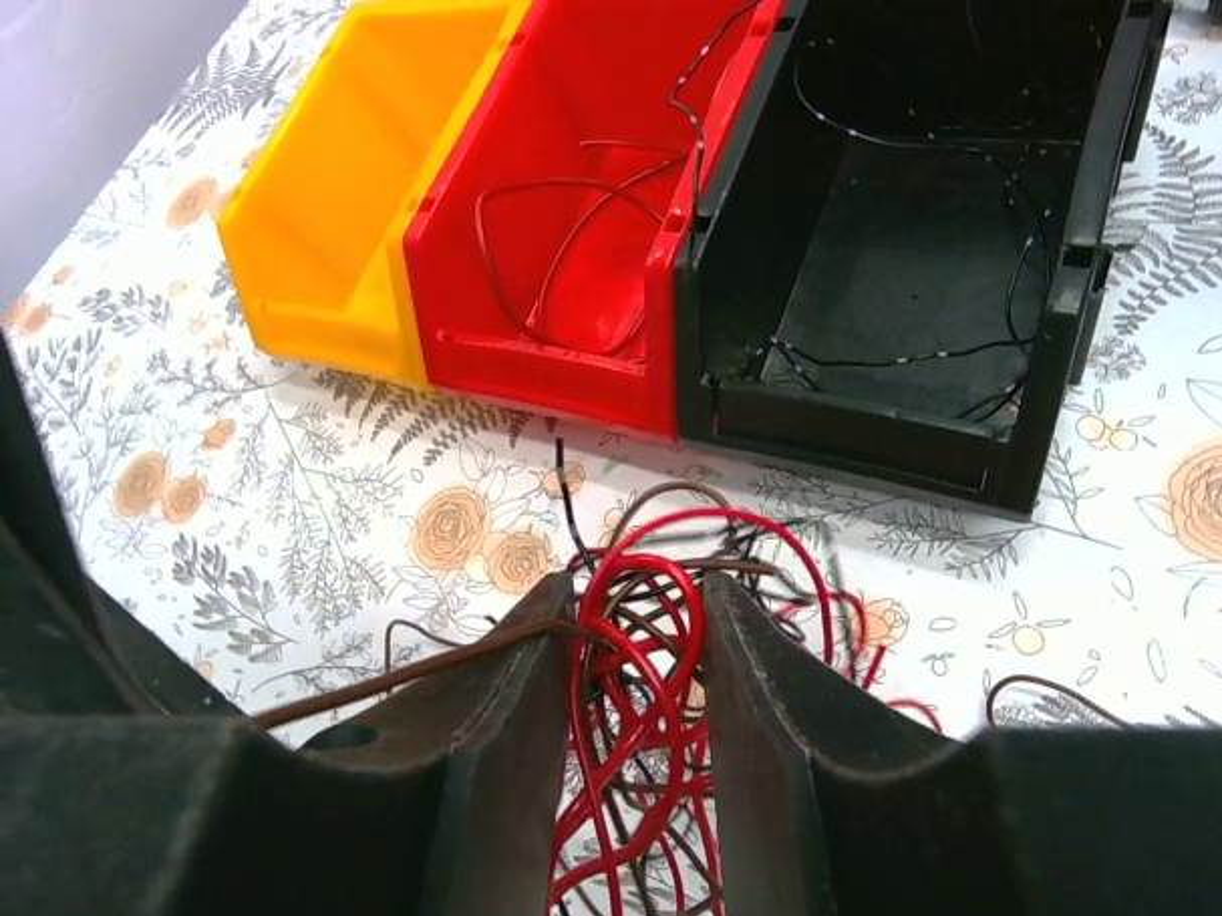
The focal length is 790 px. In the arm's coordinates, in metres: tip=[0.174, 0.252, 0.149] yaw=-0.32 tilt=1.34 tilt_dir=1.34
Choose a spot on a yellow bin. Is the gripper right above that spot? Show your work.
Yellow bin: at (315, 220)
Spot straight below the gripper: (792, 715)
Error right in the picture ≈ -0.214 m
Error up in the picture ≈ 0.251 m
Picture right, in the arm's axes = (cos(yaw), sin(yaw)) = (cos(-0.32), sin(-0.32)) = (0.949, -0.315)
Picture up, in the arm's axes = (-sin(yaw), cos(yaw)) = (0.315, 0.949)
Move = error right * picture right + error up * picture up = -0.214 * (0.949, -0.315) + 0.251 * (0.315, 0.949) = (-0.124, 0.306) m
Target = tip + move = (0.174, 0.252) + (-0.124, 0.306) = (0.050, 0.558) m
Length of the move = sqrt((-0.124)^2 + 0.306^2) = 0.330 m
Lined up (within 0.02 m)? 0.330 >= 0.02, so no
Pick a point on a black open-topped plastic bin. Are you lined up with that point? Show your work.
Black open-topped plastic bin: at (906, 202)
Spot straight below the gripper: (792, 715)
Error right in the picture ≈ 0.065 m
Error up in the picture ≈ 0.201 m
Picture right, in the arm's axes = (cos(yaw), sin(yaw)) = (cos(-0.32), sin(-0.32)) = (0.949, -0.315)
Picture up, in the arm's axes = (-sin(yaw), cos(yaw)) = (0.315, 0.949)
Move = error right * picture right + error up * picture up = 0.065 * (0.949, -0.315) + 0.201 * (0.315, 0.949) = (0.125, 0.170) m
Target = tip + move = (0.174, 0.252) + (0.125, 0.170) = (0.299, 0.422) m
Length of the move = sqrt(0.125^2 + 0.170^2) = 0.211 m
Lined up (within 0.02 m)? 0.211 >= 0.02, so no
